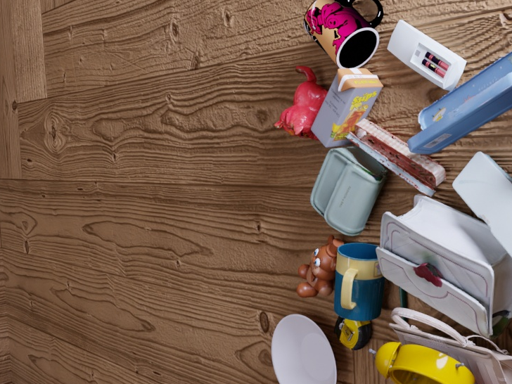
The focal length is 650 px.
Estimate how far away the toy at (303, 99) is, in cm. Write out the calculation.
Opposite edges: (313, 71), (289, 134)
Real size: about 11.4 cm
Apparent size = sqrt((313 - 289)^2 + (134 - 71)^2) = 67 px
Depth = focal length * real size / apparent size = 650 * 11.4 / 67 = 110.6 cm
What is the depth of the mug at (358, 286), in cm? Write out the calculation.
Opposite edges: (362, 242), (355, 320)
Real size: about 12.5 cm
Apparent size = sqrt((362 - 355)^2 + (320 - 242)^2) = 78 px
Depth = focal length * real size / apparent size = 650 * 12.5 / 78 = 104.2 cm
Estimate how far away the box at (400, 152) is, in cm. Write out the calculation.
Opposite edges: (355, 124), (438, 184)
Real size: about 15.9 cm
Apparent size = sqrt((438 - 355)^2 + (184 - 124)^2) = 102 px
Depth = focal length * real size / apparent size = 650 * 15.9 / 102 = 101.3 cm
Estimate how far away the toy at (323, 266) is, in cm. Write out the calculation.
Opposite edges: (329, 236), (314, 297)
Real size: about 10.7 cm
Apparent size = sqrt((329 - 314)^2 + (297 - 236)^2) = 63 px
Depth = focal length * real size / apparent size = 650 * 10.7 / 63 = 110.4 cm
